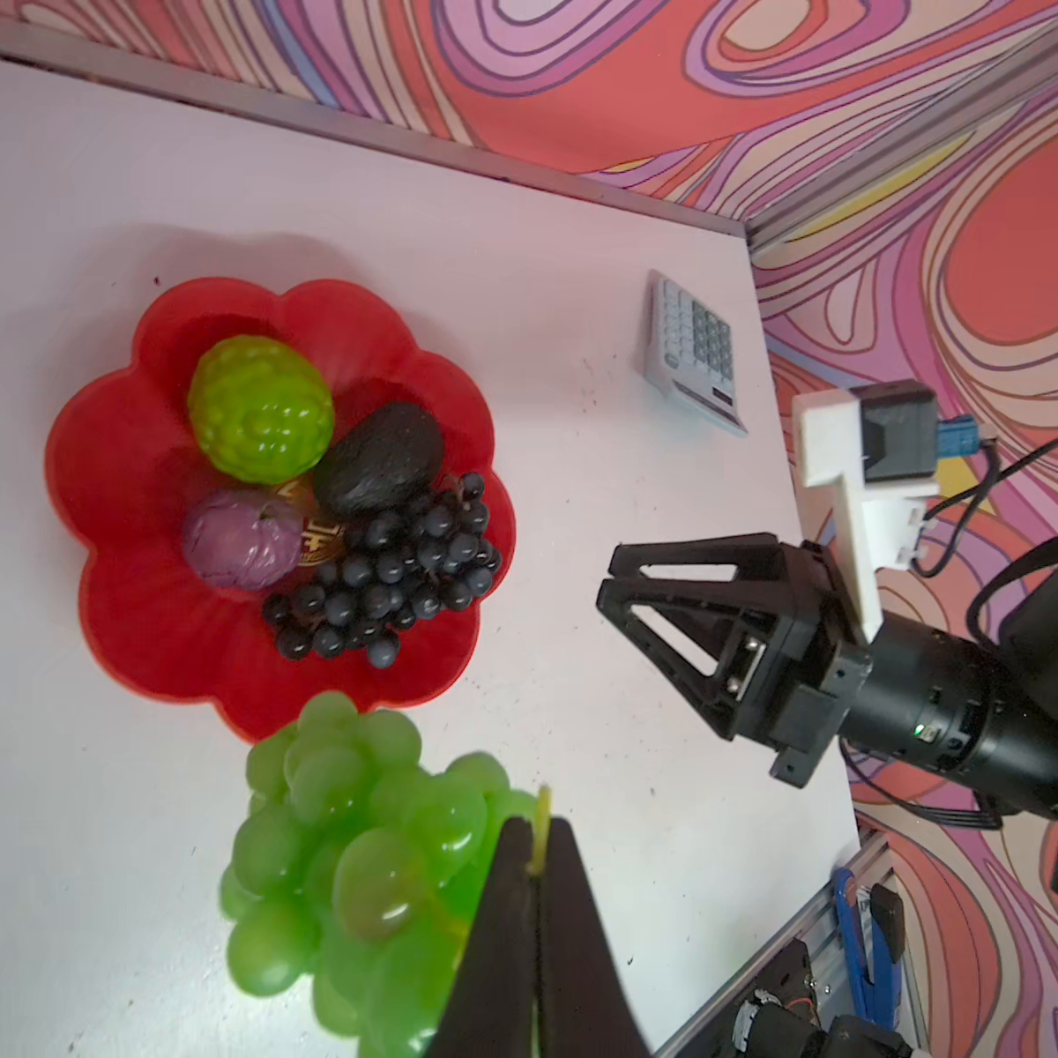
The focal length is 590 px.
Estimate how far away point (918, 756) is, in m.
0.247
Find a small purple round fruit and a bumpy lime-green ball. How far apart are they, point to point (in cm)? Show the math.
Small purple round fruit: at (241, 526), depth ≈ 30.8 cm
Bumpy lime-green ball: at (258, 402), depth ≈ 30.6 cm
Offset across the image ≈ 6.1 cm
Depth offset = 30.8 - 30.6 = 0.2 cm
Straight-line distance = sqrt(offset across the image^2 + depth offset^2) = sqrt(6.1^2 + 0.2^2) = 6.1 cm
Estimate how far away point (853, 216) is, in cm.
68.1
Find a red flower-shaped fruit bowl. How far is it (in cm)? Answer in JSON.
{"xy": [176, 637], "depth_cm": 31.1}
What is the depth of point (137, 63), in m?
0.359
